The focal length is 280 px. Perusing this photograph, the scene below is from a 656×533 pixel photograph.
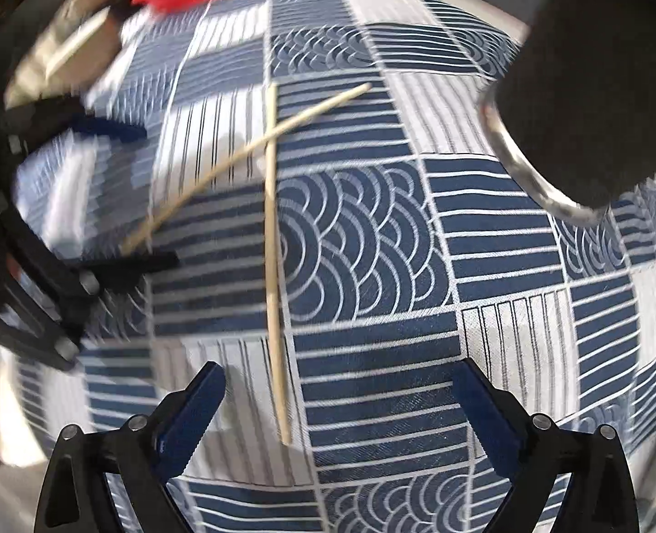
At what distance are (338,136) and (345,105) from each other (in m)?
0.025

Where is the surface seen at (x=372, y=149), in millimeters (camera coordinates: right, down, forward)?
(22, -60, 133)

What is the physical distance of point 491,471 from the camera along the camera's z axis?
0.308 feet

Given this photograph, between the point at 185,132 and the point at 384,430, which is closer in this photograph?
the point at 384,430

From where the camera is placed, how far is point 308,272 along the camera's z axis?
0.122m

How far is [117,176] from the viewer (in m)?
0.146

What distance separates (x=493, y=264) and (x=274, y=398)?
0.385 feet

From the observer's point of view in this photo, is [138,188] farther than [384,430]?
Yes

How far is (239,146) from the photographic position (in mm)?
140

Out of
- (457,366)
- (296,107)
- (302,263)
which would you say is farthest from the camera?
(296,107)

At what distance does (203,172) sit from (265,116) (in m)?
0.048

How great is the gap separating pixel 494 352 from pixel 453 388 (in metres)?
0.026

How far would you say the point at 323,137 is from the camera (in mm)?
137

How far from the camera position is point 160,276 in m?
0.127

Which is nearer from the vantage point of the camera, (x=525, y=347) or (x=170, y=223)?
(x=525, y=347)

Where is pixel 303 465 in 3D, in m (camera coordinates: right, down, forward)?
(-0.012, 0.089, 0.103)

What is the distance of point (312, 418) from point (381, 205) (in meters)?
0.100

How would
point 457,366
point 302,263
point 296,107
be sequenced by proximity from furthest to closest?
point 296,107
point 302,263
point 457,366

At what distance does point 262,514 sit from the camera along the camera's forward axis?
0.317ft

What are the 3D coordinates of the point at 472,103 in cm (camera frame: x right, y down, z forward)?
(8.9, -10.4, 13.8)

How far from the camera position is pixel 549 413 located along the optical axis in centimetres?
9.7

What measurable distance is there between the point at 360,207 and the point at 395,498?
0.140 metres

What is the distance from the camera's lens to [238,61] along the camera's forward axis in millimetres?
160
